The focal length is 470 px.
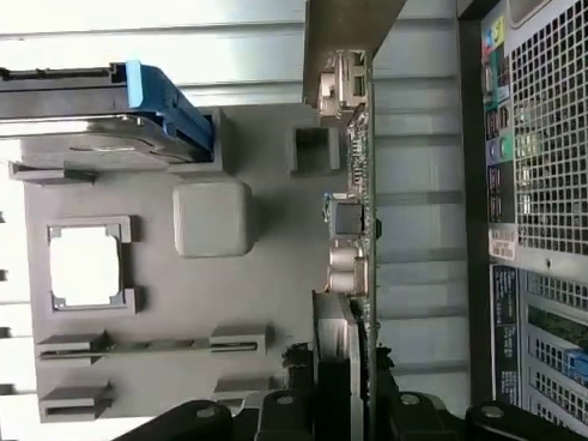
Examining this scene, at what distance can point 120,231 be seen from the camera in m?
0.309

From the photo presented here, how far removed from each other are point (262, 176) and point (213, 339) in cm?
11.1

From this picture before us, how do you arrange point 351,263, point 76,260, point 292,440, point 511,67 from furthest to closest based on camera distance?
point 76,260, point 511,67, point 351,263, point 292,440

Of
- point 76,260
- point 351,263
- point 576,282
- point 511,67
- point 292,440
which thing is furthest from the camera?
point 76,260

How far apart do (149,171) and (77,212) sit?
55 mm

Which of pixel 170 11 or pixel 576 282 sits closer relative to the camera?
pixel 576 282

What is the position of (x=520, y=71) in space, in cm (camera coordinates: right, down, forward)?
(12.6, -8.3, 25.8)

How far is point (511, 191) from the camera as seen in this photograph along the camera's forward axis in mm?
271

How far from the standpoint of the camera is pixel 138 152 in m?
0.232

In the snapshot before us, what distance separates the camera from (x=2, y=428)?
332 mm

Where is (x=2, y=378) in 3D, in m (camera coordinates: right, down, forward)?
(-0.203, 0.110, 0.331)

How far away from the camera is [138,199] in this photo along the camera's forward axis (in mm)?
319

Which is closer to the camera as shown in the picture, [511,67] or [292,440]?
[292,440]

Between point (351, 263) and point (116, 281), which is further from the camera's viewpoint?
point (116, 281)

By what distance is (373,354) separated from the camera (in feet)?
0.389

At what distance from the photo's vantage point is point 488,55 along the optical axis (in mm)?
293

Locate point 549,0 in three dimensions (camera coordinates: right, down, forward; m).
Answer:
(0.125, -0.107, 0.225)

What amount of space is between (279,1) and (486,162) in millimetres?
176

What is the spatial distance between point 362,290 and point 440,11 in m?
0.257

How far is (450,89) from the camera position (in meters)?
0.320

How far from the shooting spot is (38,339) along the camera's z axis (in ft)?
1.054

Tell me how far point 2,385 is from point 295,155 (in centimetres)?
26.2
